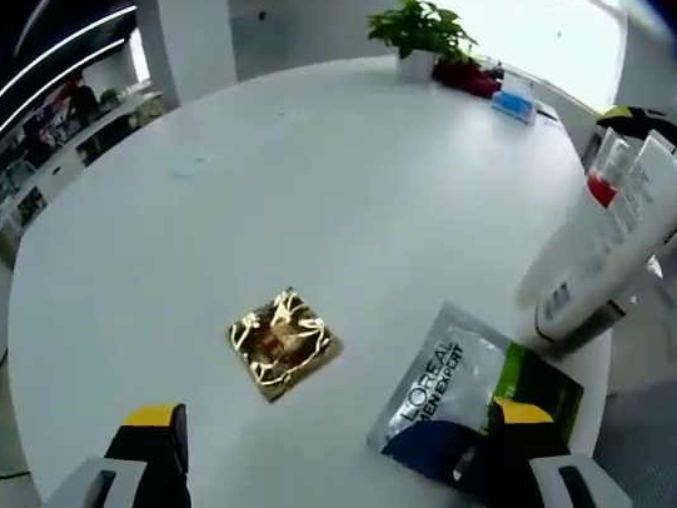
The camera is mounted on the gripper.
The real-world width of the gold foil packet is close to 6.0 cm.
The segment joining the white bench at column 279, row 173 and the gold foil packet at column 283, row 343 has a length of 21.7 cm.
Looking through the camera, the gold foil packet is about 17.8 cm away.
